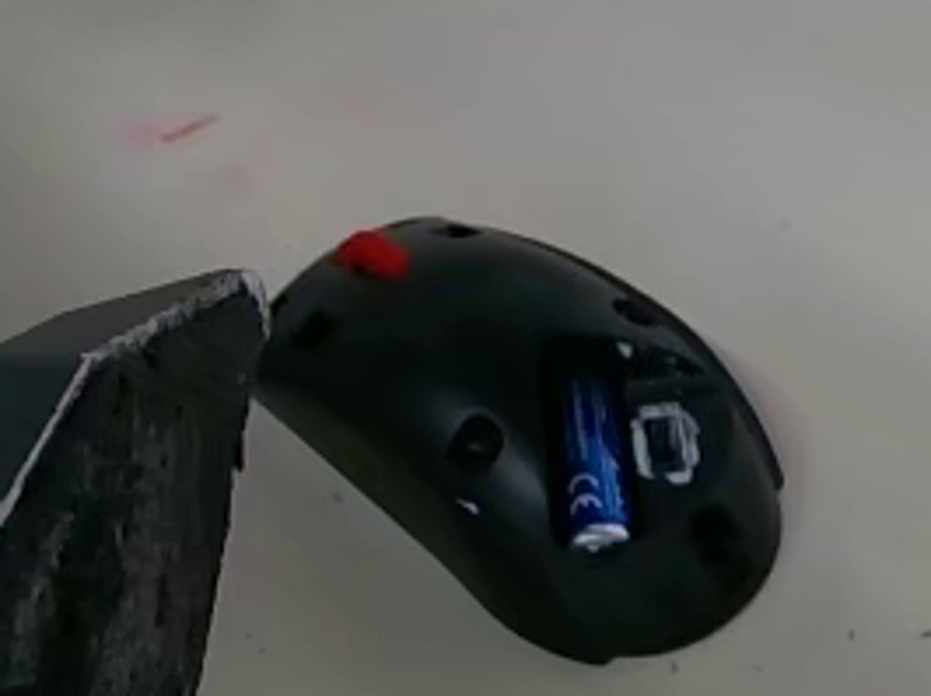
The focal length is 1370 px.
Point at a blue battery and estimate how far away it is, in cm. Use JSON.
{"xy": [596, 501], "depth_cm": 21.7}
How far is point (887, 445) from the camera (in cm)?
25.0
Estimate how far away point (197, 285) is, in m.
0.09
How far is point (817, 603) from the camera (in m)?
0.23
